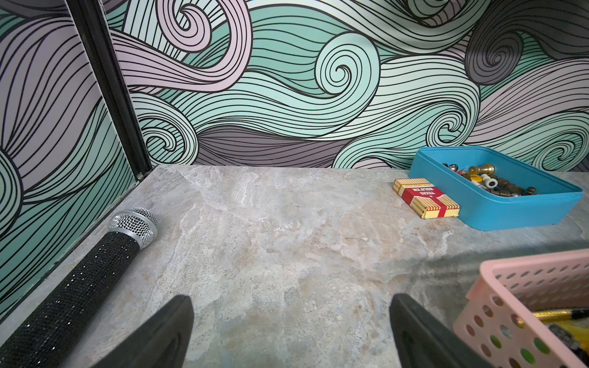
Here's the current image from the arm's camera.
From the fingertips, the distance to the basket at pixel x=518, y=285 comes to 23.2 centimetres.
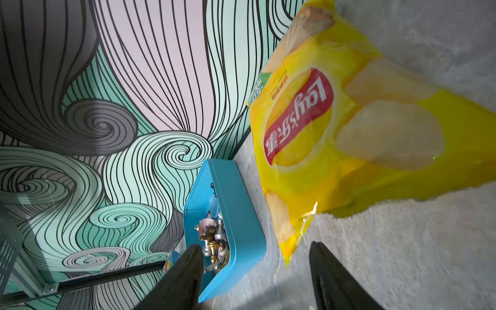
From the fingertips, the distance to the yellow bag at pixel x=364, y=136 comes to 9.0 centimetres.
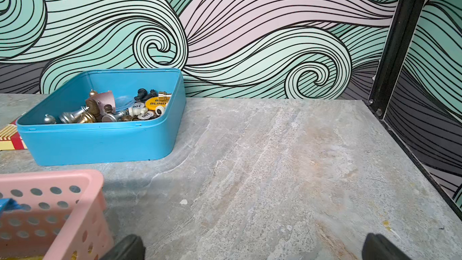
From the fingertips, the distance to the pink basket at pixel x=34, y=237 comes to 22.9 centimetres.
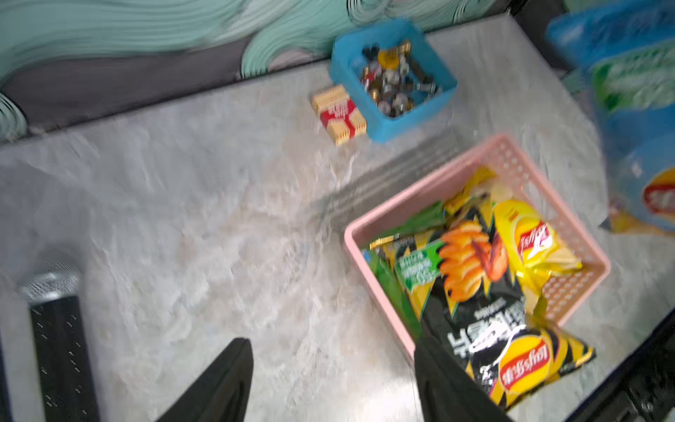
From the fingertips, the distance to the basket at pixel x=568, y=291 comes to 43.6 centimetres.
